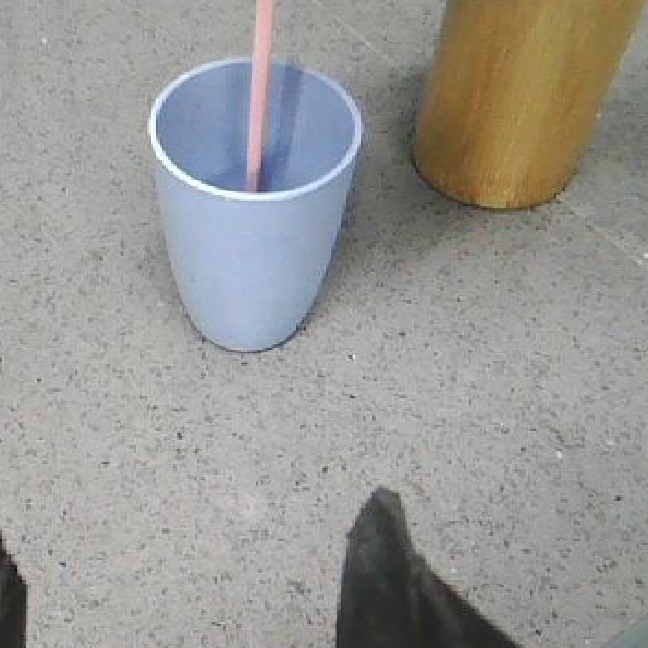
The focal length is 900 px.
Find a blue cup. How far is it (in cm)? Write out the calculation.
Location: (247, 253)
Opposite edges: (157, 184), (339, 224)
Apparent size = √((339 - 157)² + (224 - 184)²) = 186 px
True size ≈ 7.0 cm
Distance from the camera = focal length · true size / apparent size = 900 · 7.0 / 186 = 33.9 cm
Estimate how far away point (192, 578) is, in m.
0.344
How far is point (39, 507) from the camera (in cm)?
36.3
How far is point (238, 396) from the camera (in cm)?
39.2
